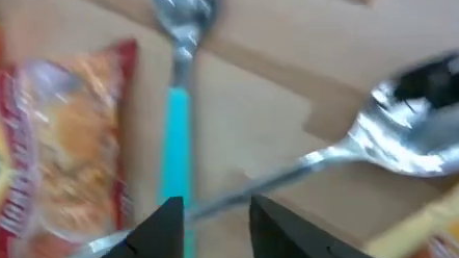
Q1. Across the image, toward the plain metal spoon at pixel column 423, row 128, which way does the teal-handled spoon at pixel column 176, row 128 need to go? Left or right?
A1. Right

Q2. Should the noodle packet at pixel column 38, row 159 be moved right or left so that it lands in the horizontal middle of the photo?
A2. Right

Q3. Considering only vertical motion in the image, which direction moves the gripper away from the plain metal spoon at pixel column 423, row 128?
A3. Down

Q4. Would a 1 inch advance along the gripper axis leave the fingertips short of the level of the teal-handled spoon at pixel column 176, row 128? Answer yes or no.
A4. Yes

